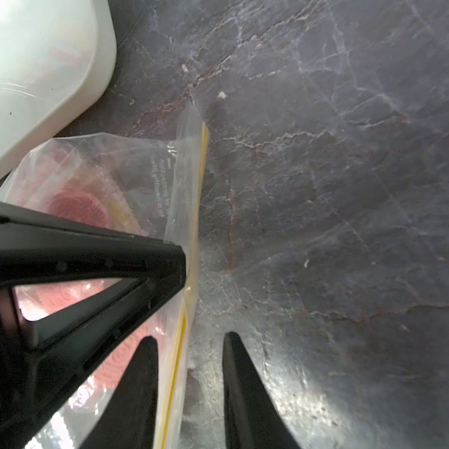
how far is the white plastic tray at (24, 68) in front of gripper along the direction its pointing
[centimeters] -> 20.8 cm
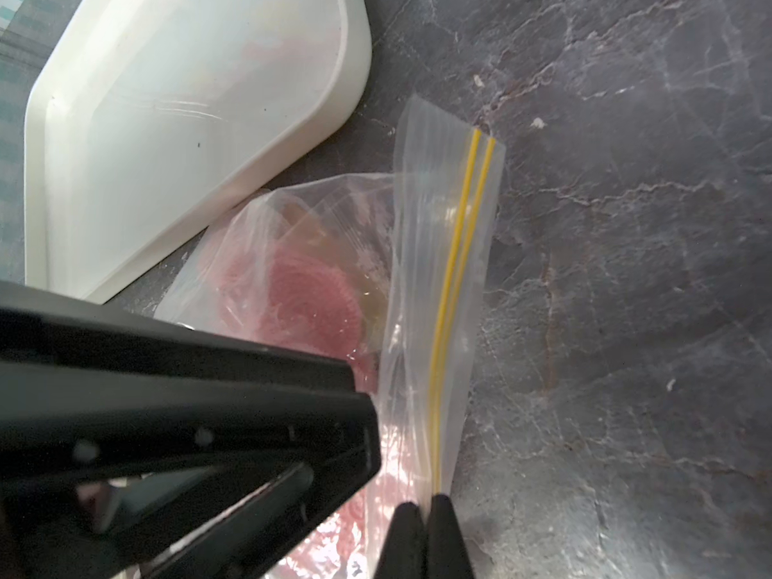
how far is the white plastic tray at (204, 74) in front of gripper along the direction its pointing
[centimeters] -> 23.6 cm
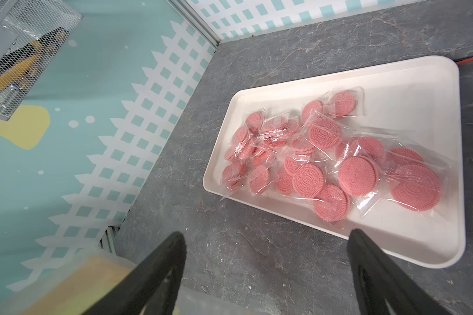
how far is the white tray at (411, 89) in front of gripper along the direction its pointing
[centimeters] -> 20.2 cm
